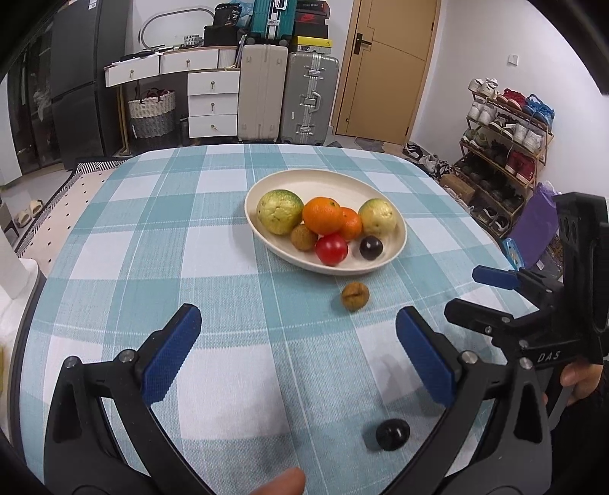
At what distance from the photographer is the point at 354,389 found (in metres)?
0.169

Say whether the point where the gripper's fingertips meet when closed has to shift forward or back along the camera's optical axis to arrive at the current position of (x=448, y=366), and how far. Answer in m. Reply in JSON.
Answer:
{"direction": "back", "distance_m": 0.071}

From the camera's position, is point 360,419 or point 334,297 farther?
point 334,297

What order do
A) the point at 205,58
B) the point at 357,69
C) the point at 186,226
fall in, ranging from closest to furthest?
the point at 186,226, the point at 205,58, the point at 357,69

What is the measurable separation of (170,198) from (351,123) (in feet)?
7.449

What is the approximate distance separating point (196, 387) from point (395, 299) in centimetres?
22.6

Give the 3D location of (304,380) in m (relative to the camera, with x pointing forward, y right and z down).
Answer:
(0.173, 0.006, 0.120)

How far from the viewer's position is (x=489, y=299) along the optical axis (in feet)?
0.847

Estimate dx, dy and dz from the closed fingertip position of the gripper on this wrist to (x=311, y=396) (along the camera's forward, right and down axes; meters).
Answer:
(0.032, 0.011, 0.096)

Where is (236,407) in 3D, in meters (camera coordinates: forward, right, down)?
(0.146, -0.049, 0.134)

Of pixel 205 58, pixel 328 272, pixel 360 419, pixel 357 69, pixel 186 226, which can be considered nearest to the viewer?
pixel 360 419

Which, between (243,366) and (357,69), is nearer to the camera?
(243,366)

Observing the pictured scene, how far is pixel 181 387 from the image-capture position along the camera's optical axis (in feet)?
0.486

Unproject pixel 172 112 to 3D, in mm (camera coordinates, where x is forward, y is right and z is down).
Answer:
(1409, -954, -966)

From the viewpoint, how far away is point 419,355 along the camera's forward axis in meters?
0.079

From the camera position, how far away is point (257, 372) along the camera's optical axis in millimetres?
173

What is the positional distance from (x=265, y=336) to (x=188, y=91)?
69.16 inches

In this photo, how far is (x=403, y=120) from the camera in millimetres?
2190

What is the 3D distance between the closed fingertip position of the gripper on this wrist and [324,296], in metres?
0.118

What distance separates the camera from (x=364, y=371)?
18.3cm

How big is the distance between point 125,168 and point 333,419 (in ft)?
1.819

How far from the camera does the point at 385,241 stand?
0.301 meters

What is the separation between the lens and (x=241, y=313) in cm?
21.3

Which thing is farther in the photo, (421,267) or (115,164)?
(115,164)

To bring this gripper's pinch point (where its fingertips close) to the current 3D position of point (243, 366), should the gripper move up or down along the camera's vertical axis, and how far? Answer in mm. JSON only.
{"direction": "down", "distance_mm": 74}

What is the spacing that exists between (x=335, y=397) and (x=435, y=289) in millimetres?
193

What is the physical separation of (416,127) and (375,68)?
0.873 metres
